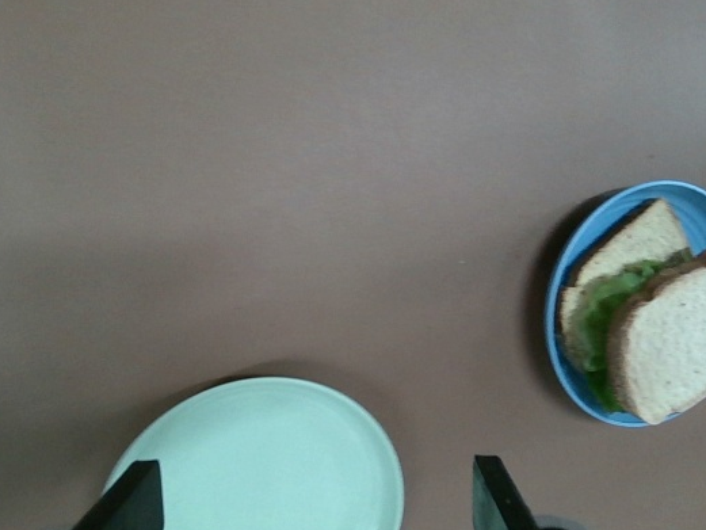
the sandwich @ <674, 332> distance from lens: 39.2 centimetres
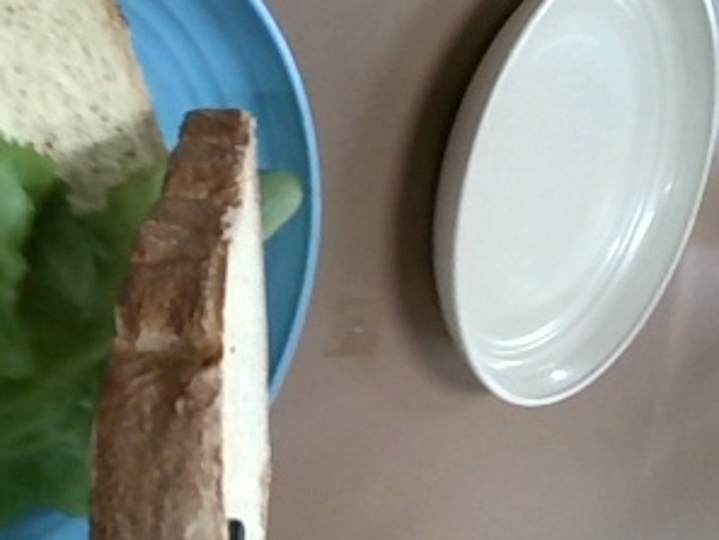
the spot at <221, 37> distance from lens: 24.7 centimetres
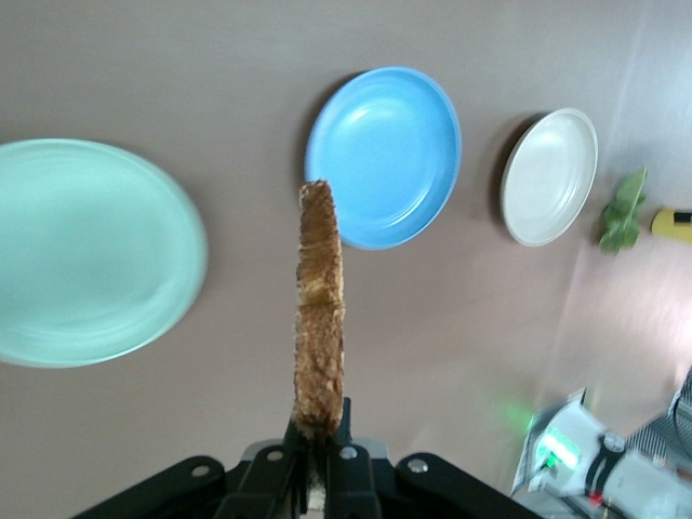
the spot at <1, 335> distance from lens: 34.6 centimetres
